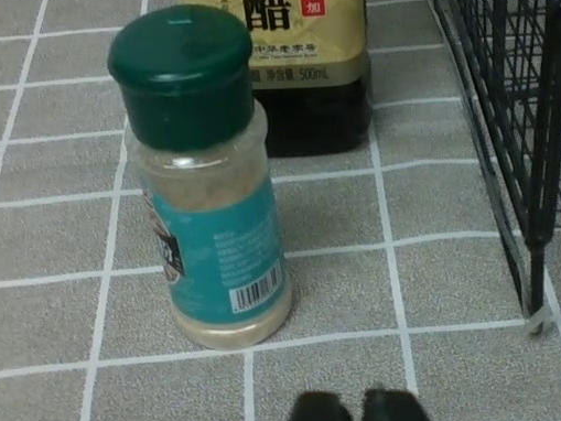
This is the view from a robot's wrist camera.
Could you tell me whether the shaker would fit into a gap 6 cm wide?
yes

